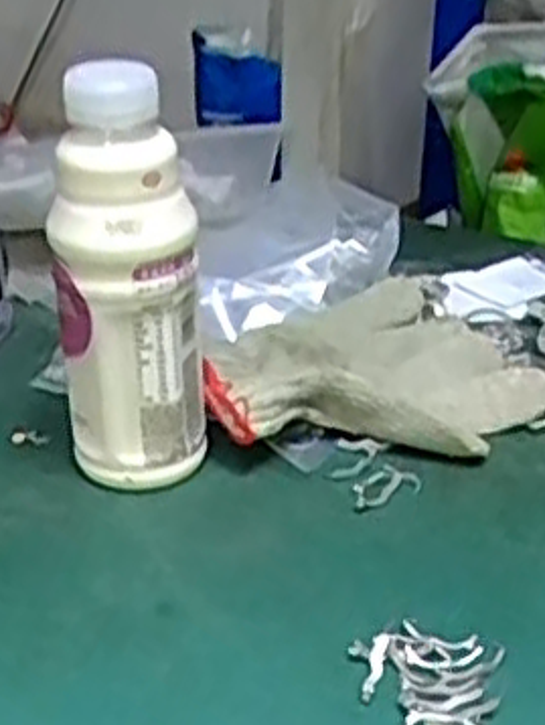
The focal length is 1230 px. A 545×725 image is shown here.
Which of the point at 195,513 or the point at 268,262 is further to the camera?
the point at 268,262

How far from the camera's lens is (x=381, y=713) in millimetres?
468

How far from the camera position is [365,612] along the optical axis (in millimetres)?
517

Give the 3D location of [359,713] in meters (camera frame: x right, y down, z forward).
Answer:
(0.034, 0.137, 0.468)

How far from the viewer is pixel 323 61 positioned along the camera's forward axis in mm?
796

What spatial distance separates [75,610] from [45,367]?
21.5 centimetres

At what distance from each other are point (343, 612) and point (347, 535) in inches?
2.55

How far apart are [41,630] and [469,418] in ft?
0.84

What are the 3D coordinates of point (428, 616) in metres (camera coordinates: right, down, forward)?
(0.067, 0.108, 0.515)

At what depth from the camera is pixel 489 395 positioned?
2.165 ft

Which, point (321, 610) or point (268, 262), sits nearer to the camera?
point (321, 610)

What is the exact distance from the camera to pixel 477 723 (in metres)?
0.46

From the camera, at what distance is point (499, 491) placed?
609 millimetres

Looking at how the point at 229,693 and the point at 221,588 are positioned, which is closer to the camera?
the point at 229,693

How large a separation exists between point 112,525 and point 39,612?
0.232 ft

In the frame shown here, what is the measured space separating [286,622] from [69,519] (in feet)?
0.43

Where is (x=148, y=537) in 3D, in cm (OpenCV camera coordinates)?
(-5.8, 8.3, 57.7)

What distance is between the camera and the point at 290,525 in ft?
1.92

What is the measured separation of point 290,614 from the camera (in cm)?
52.4

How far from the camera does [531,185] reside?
175.3 cm

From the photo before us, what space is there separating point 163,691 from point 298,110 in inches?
17.70

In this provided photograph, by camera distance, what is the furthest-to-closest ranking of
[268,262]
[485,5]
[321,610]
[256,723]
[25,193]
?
[485,5] → [25,193] → [268,262] → [321,610] → [256,723]

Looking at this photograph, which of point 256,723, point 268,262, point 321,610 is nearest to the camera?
point 256,723
